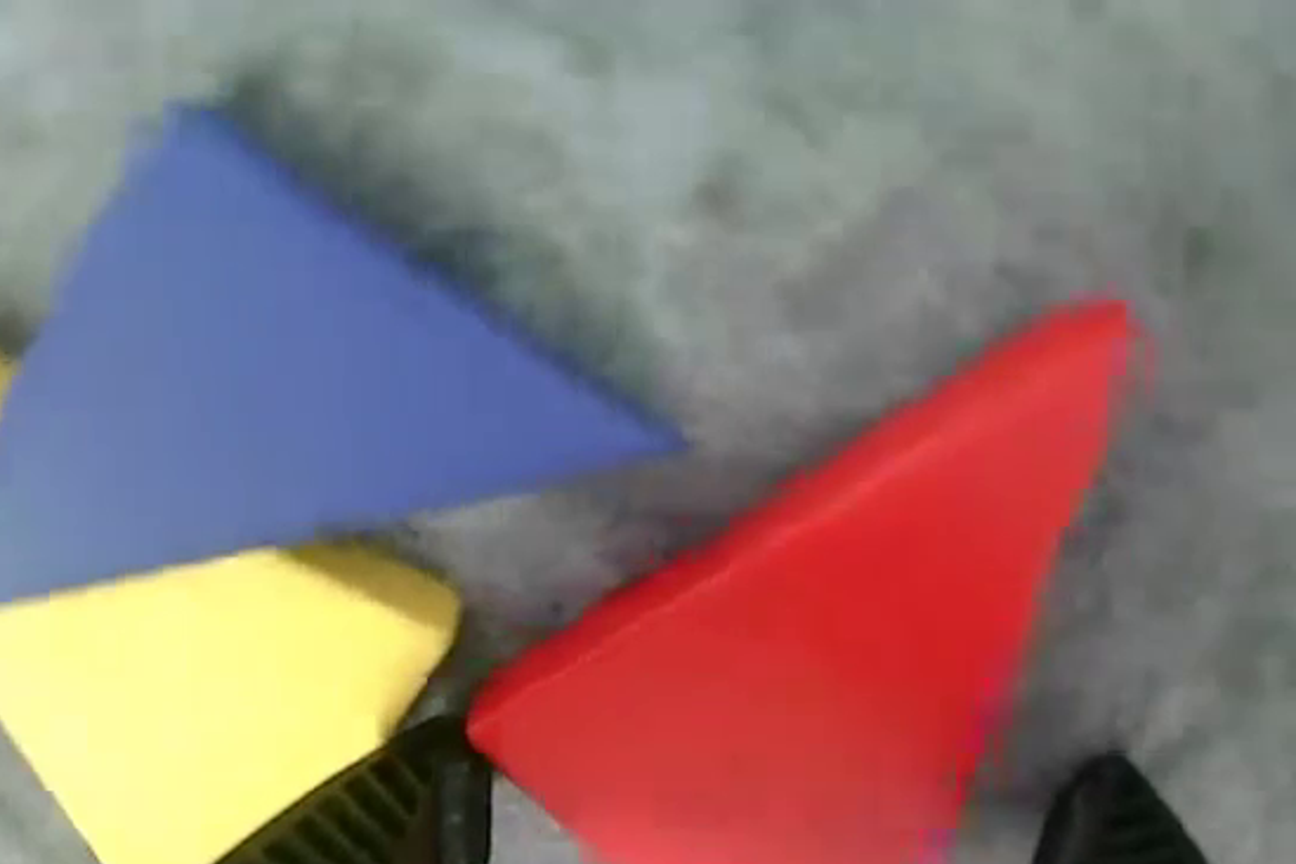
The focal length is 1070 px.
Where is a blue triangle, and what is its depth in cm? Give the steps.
Pixel: (244, 376)
Endpoints: (204, 111), (294, 541)
Span in the image = sqrt((294 - 204)^2 + (541 - 111)^2) = 439 px
True span ≈ 3.7 cm
Depth = focal length * true span / span in the image = 1070 * 3.7 / 439 = 9.0 cm
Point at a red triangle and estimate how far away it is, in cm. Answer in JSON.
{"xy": [758, 728], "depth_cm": 10.9}
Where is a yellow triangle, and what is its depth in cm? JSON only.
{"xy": [180, 699], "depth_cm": 11.2}
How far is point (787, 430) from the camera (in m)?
0.096
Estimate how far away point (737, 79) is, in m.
0.080
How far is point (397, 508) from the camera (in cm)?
9.8
